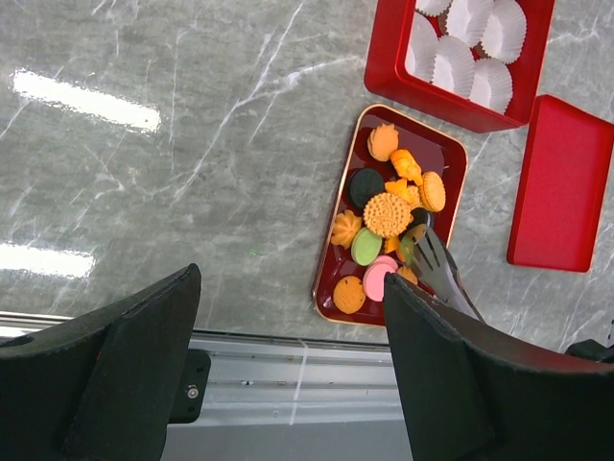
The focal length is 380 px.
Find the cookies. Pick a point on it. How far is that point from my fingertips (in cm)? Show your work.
Where the fingertips would meet: at (290, 277), depth ≈ 14.9 cm
Cookies: at (388, 215), depth ≈ 40.2 cm
Ahead = object depth - fingertip depth = 40.2 - 14.9 = 25.3 cm
Right of the fingertips ≈ 9.4 cm
Down from the fingertips ≈ -3.6 cm
Distance = √(ahead² + right² + down²) = √(25.3² + 9.4² + (-3.6)²) = 27.2 cm
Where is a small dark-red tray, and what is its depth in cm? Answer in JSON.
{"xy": [326, 261], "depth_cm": 41.3}
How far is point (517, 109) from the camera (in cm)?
45.7
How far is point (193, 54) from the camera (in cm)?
33.6
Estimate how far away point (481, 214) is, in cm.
51.1
